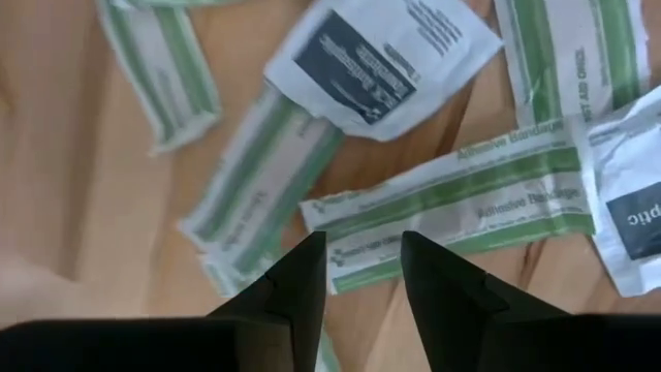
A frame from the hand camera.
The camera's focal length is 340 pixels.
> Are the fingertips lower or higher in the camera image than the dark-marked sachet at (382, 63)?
Lower.
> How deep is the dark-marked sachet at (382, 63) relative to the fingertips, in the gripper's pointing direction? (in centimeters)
1.8
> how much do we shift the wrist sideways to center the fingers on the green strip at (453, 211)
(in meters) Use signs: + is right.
0.027
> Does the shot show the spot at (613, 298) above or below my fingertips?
Below.
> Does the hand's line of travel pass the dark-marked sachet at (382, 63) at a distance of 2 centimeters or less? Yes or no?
No.
